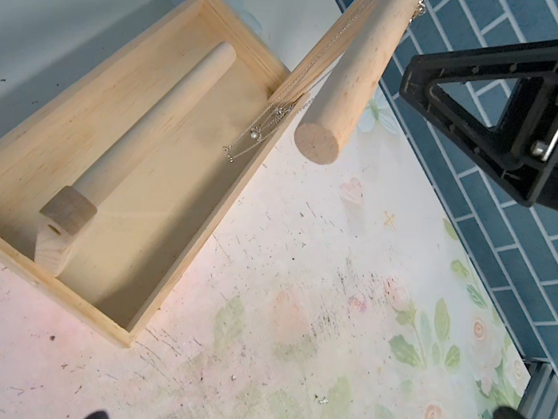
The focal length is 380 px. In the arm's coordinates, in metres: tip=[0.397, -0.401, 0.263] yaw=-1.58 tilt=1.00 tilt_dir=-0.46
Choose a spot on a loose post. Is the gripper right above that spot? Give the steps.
Loose post: at (151, 125)
Spot straight below the gripper: (114, 383)
Gap right in the image ≈ -0.028 m (measured parallel to the ground, though from here the point appears right of the landing spot)
Gap up in the image ≈ 0.120 m
Image right, in the arm's axes = (cos(yaw), sin(yaw)) = (cos(-1.58), sin(-1.58)) = (-0.009, -1.000)
Image up, in the arm's axes = (-sin(yaw), cos(yaw)) = (1.000, -0.009)
Move = gap right × image right + gap up × image up = -0.028 × (-0.009, -1.000) + 0.120 × (1.000, -0.009) = (0.120, 0.027) m
Goal = tip + move = (0.397, -0.401) + (0.120, 0.027) = (0.517, -0.374) m
Distance to move = √(0.120² + 0.027²) = 0.123 m
Lined up (within 0.02 m)? 0.123 ≥ 0.02, so no
